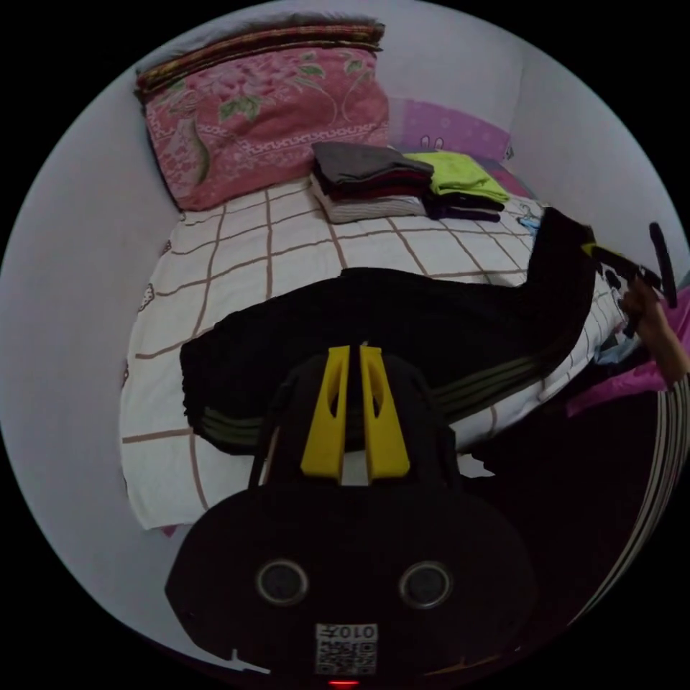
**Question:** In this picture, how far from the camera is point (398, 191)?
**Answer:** About 49.4 centimeters.

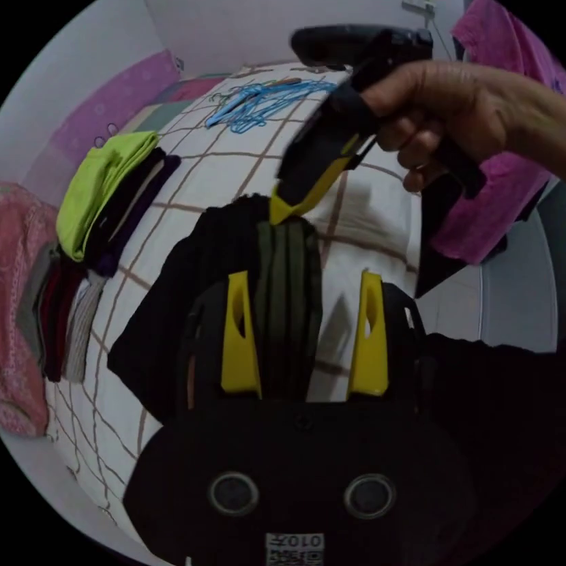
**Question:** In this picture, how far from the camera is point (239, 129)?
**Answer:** About 46.4 centimeters.

